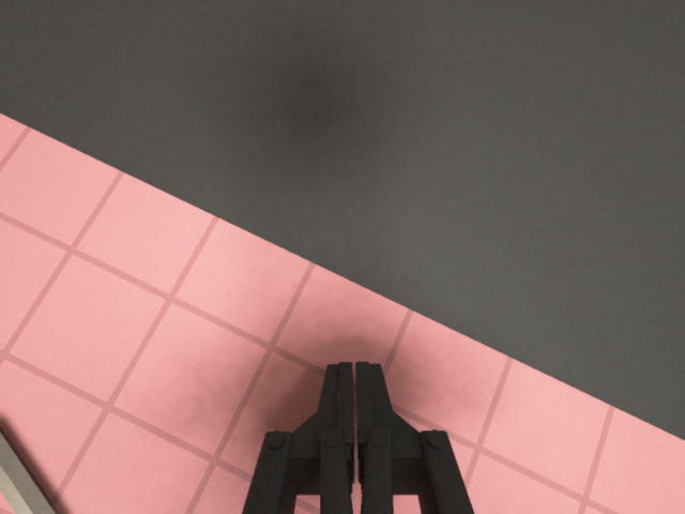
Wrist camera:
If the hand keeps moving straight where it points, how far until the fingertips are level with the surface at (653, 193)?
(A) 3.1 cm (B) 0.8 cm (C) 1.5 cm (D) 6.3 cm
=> (D) 6.3 cm
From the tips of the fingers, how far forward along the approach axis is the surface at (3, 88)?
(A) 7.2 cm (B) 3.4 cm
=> (A) 7.2 cm
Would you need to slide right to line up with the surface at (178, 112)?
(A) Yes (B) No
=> (B) No
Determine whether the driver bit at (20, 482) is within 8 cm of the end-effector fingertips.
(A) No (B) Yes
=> (A) No
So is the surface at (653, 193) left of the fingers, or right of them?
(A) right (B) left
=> (A) right
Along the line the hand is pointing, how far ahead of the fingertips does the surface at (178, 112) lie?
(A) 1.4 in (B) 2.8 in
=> (B) 2.8 in
